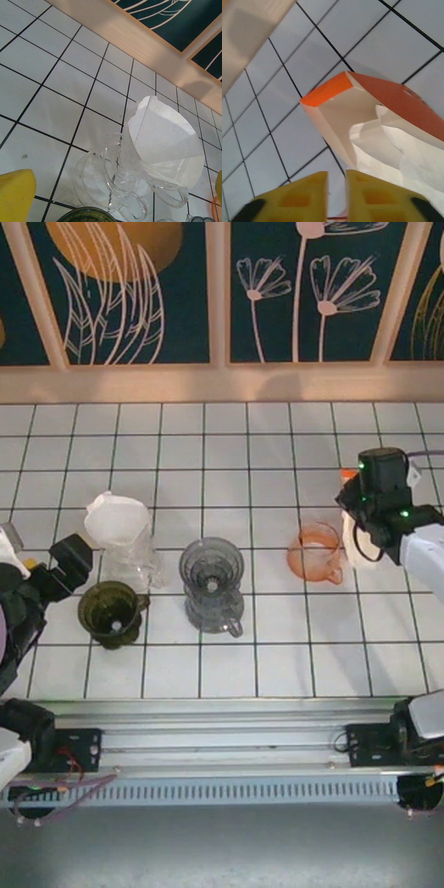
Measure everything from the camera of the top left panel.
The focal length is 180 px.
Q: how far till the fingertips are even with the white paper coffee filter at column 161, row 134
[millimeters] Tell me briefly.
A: Roughly 133 millimetres ahead of the tips.
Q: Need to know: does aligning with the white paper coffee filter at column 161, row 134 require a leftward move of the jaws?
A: No
